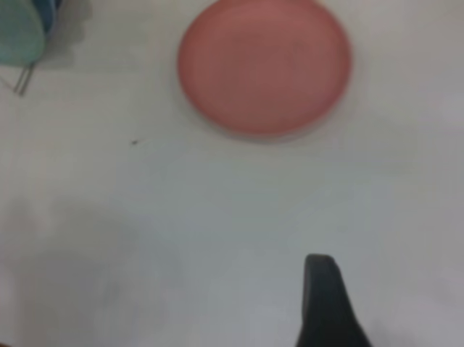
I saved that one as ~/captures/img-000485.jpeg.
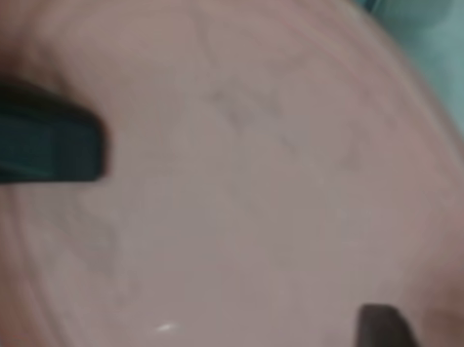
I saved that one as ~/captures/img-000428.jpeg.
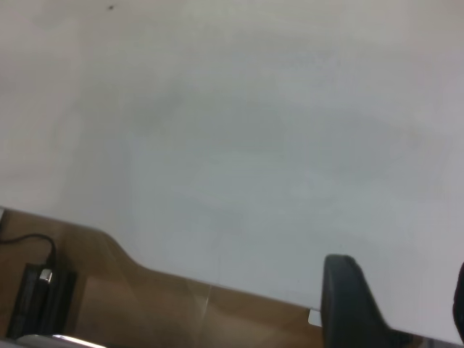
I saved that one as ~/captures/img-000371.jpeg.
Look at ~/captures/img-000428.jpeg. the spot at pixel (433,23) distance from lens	31.6 centimetres
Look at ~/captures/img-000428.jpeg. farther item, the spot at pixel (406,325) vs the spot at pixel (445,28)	the spot at pixel (445,28)
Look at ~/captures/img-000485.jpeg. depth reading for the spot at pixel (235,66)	52.2 centimetres
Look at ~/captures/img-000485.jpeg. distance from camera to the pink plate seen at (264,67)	51.7 centimetres
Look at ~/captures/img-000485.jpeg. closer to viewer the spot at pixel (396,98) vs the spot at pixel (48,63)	the spot at pixel (396,98)
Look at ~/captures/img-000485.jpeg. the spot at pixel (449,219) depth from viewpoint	43.2 centimetres
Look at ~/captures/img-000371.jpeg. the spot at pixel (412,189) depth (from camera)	41.6 centimetres
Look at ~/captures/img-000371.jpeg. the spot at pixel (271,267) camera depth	40.2 centimetres
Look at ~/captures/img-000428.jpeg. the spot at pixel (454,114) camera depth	29.3 centimetres
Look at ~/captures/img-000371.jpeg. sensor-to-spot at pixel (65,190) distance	43.5 centimetres
